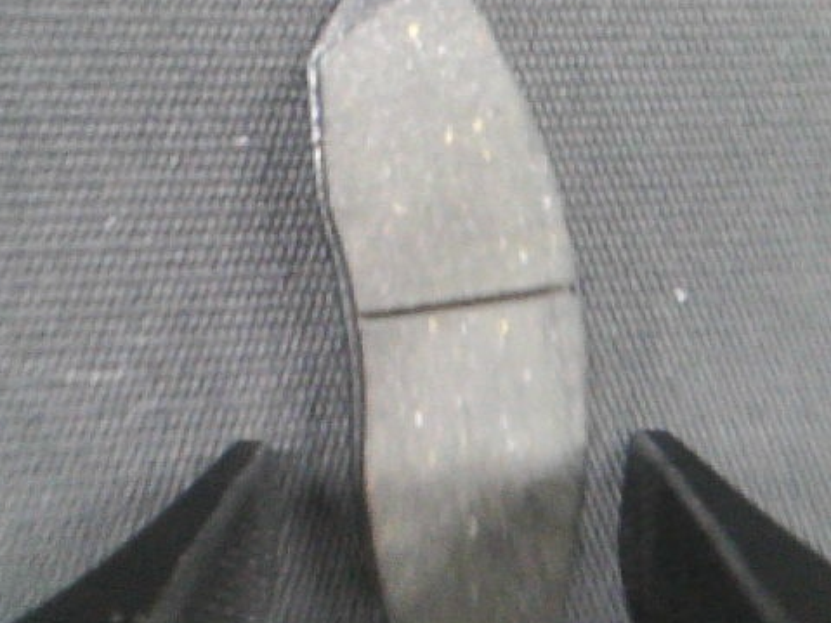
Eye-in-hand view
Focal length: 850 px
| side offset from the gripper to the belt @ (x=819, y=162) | Right by 71 mm. |
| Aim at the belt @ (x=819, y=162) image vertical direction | Up. |
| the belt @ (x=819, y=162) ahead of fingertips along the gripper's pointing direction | 59 mm. |
